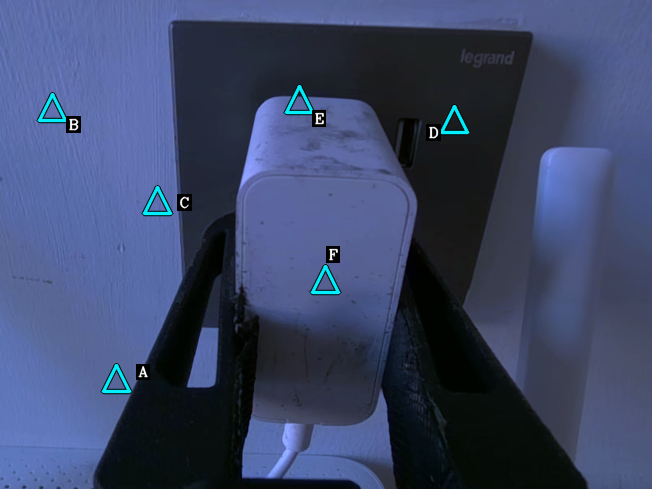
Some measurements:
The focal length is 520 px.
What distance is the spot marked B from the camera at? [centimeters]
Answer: approx. 13.7 cm
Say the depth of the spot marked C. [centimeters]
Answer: approx. 15.3 cm
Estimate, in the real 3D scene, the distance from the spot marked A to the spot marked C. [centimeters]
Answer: approx. 7.1 cm
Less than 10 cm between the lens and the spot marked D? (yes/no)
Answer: no
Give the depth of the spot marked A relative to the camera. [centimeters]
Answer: approx. 18.0 cm
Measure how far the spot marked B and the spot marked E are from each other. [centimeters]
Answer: approx. 7.0 cm
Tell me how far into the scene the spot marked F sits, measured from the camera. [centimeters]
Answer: approx. 9.4 cm
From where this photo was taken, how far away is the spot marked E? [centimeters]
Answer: approx. 12.7 cm
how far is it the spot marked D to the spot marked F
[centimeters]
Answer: approx. 7.4 cm
